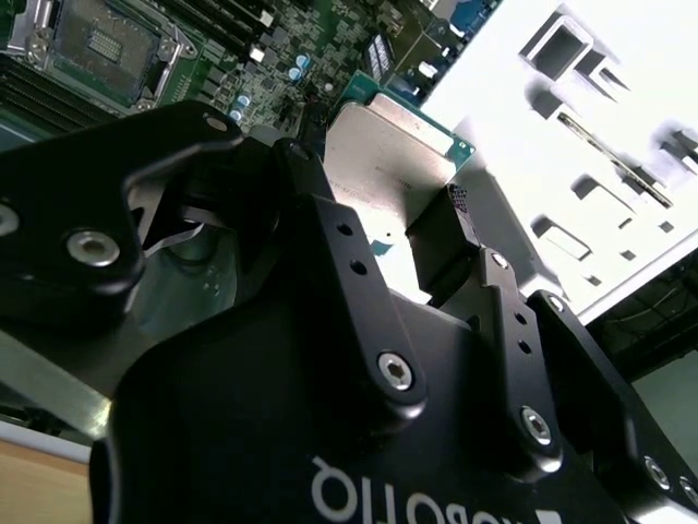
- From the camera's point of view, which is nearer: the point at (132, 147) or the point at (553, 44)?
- the point at (132, 147)
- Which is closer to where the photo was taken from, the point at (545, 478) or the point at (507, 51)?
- the point at (545, 478)
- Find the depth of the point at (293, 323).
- around 7.8 centimetres
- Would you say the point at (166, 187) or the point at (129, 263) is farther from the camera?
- the point at (166, 187)
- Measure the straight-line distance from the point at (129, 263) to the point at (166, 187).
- around 4.1 centimetres
